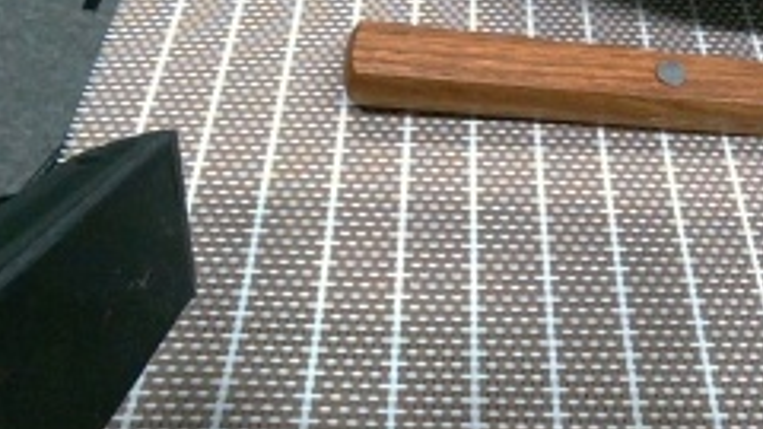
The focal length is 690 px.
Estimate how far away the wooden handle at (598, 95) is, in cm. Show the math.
Actual span ~ 1.5 cm
Opposite edges: (596, 123), (602, 47)
Apparent span = sqrt((602 - 596)**2 + (123 - 47)**2) = 76 px
Distance from the camera = focal length * actual span / apparent span = 690 * 1.5 / 76 = 13.6 cm
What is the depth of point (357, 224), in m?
0.122
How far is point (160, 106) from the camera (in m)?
0.133
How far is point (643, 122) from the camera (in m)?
0.134
